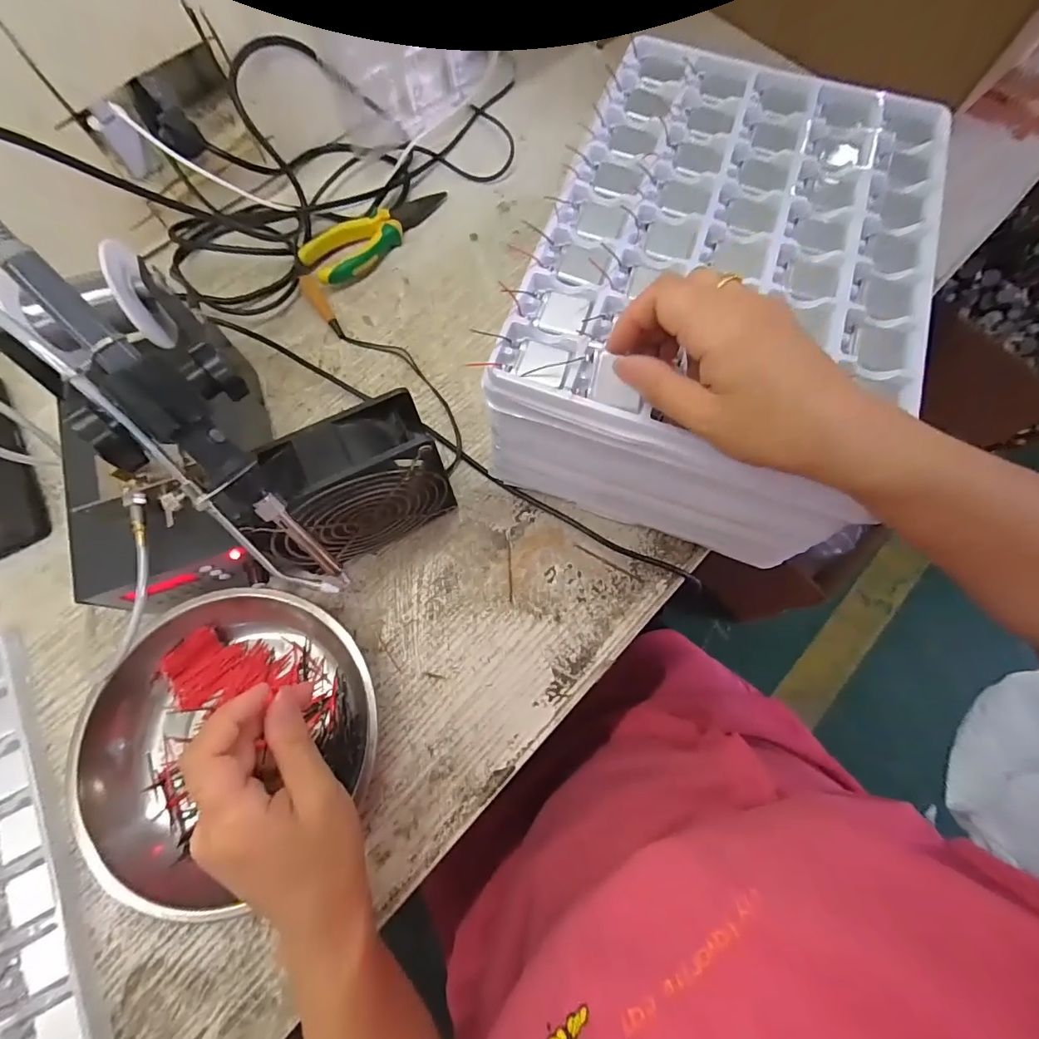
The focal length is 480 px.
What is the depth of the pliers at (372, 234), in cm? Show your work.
Edge pixels: (312, 271), (447, 196)
Real size parallel to the image plane: about 14.6 cm
Apparent size = sqrt((447 - 312)^2 + (271 - 196)^2) = 154 px
Distance = focal length * real size / apparent size = 480 * 14.6 / 154 = 45.5 cm
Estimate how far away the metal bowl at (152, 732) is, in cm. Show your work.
Edge pixels: (223, 590), (223, 919)
Real size parallel to the image plane: about 21.7 cm
Apparent size = 919 - 590 = 329 px
Distance = focal length * real size / apparent size = 480 * 21.7 / 329 = 31.7 cm
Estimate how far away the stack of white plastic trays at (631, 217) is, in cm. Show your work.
Edge pixels: (805, 73), (654, 530)
Real size parallel to the image plane: about 35.5 cm
Apparent size = sqrt((805 - 654)^2 + (530 - 73)^2) = 481 px
Distance = focal length * real size / apparent size = 480 * 35.5 / 481 = 35.4 cm
